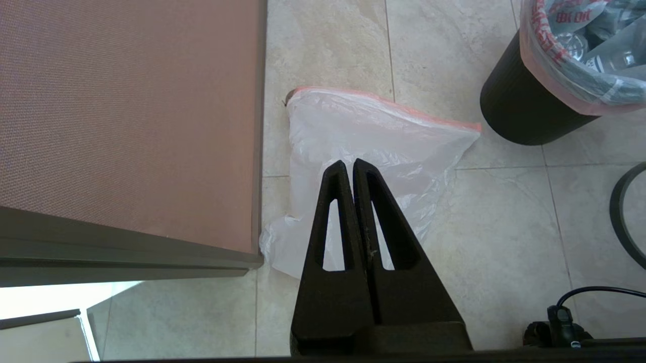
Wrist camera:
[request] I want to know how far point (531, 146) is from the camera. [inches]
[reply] 27.8
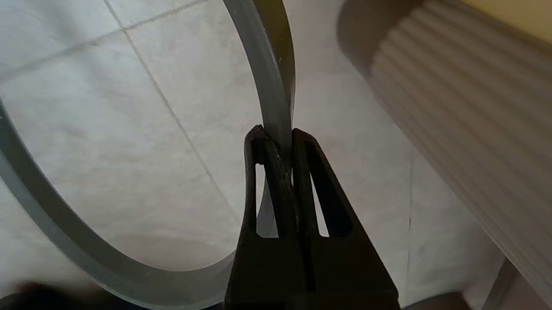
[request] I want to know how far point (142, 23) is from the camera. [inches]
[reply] 12.3
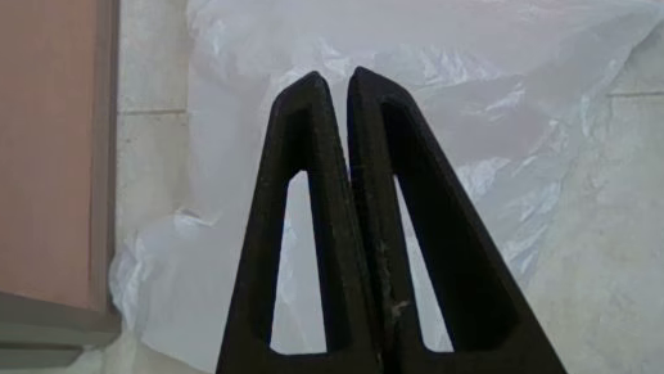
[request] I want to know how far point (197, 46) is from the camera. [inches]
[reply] 22.1
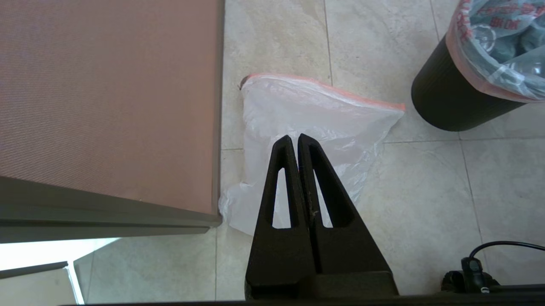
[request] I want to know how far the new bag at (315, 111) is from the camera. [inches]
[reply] 24.3
